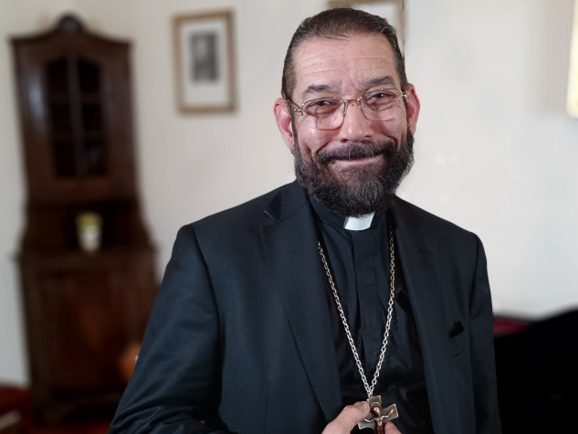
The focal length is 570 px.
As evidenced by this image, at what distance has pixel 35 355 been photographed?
331 cm

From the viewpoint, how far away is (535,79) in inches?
93.4

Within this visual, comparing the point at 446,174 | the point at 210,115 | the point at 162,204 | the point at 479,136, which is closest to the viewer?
the point at 446,174

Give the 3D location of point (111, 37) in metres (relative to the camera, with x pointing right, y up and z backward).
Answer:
(-0.87, 0.89, -2.95)

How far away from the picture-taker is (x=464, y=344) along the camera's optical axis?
98 centimetres

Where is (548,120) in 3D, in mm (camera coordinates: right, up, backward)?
(1101, 410, -2378)

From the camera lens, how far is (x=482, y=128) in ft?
7.15

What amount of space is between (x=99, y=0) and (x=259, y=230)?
6.17ft

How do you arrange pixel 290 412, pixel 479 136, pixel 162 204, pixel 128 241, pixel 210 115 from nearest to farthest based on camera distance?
pixel 290 412 < pixel 210 115 < pixel 162 204 < pixel 479 136 < pixel 128 241

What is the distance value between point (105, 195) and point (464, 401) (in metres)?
2.76

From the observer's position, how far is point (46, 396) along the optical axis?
131 inches

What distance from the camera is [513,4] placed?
2.30 m

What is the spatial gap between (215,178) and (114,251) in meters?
2.07

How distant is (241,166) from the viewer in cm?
118

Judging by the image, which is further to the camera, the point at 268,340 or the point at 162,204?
the point at 162,204

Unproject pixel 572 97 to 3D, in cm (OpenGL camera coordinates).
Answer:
(117, 49, -230)

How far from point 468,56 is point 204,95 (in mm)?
1157

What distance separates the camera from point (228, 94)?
1341 millimetres

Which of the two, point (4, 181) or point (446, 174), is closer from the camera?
point (446, 174)

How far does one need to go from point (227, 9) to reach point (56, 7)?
8.02ft

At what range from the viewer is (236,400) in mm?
935

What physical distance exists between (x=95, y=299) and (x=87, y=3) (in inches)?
61.1

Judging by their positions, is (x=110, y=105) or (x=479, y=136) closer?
(x=479, y=136)
